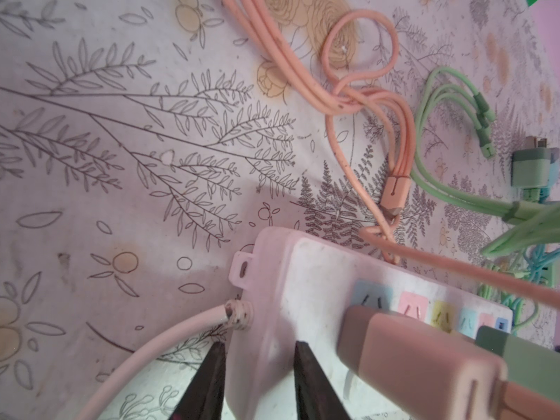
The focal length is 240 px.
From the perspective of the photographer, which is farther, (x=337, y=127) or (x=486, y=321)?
(x=486, y=321)

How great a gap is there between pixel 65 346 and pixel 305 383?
8.4 centimetres

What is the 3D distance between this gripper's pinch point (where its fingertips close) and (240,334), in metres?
0.014

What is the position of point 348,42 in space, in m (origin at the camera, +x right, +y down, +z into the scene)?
(0.042, -0.098, 0.157)

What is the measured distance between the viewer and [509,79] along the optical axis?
32.6cm

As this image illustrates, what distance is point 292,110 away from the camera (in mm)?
132

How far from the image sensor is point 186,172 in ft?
0.326

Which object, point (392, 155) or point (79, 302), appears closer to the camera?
point (79, 302)

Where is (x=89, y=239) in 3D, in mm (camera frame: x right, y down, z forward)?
(-69, 10, 79)

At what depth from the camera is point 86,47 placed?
7.9cm

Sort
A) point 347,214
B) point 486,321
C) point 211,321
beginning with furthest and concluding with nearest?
1. point 486,321
2. point 347,214
3. point 211,321

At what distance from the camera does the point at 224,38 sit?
0.109 meters

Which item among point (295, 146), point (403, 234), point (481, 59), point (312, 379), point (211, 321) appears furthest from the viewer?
point (481, 59)

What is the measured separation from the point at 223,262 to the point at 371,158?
124 mm

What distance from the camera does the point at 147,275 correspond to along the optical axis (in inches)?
3.56

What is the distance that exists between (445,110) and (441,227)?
0.330 feet

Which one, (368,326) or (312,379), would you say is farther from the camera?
(368,326)

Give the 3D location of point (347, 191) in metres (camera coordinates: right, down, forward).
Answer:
(0.043, -0.011, 0.159)

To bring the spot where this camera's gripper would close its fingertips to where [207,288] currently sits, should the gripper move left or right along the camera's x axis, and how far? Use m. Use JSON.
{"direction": "left", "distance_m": 0.025}

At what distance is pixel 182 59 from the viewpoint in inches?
3.86

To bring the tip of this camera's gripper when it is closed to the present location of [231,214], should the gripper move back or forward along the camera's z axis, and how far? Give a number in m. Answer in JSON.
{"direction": "forward", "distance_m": 0.020}

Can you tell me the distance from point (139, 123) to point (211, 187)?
3.7 cm

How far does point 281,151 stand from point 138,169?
0.069 meters

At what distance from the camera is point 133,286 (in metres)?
0.088

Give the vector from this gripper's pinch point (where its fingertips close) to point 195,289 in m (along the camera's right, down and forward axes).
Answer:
(-0.029, -0.021, 0.010)

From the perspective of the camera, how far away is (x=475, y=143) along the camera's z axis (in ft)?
0.898

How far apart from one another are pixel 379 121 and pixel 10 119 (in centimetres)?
19.2
